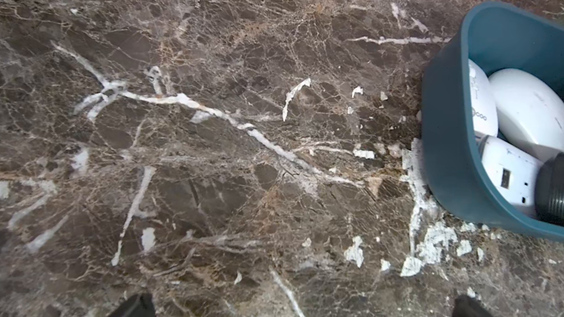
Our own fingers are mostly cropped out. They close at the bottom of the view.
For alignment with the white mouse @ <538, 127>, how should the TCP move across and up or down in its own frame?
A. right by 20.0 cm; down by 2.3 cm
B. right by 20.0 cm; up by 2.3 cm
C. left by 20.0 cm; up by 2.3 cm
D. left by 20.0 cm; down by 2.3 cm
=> A
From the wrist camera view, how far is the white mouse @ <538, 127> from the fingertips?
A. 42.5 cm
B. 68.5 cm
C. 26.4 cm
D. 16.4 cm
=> C
